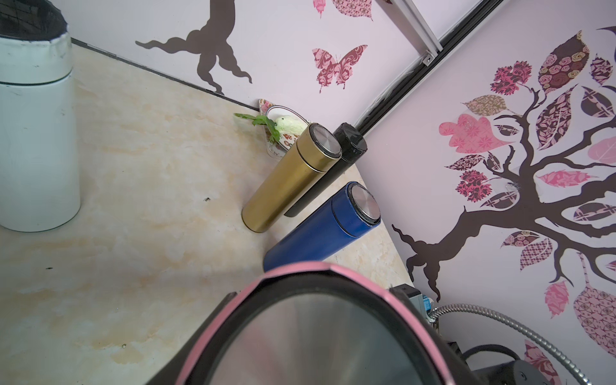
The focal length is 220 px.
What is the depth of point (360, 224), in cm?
25.5
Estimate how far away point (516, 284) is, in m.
0.55
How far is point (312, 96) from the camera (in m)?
0.73
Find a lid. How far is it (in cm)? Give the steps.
Pixel: (354, 145)
Opposite edges: (335, 130), (361, 155)
Size in pixels = sqrt((361 - 335)^2 + (155 - 130)^2) = 36 px
Real size ≈ 5.9 cm
Depth = focal length * real size / size in pixels = 220 * 5.9 / 36 = 36.1 cm
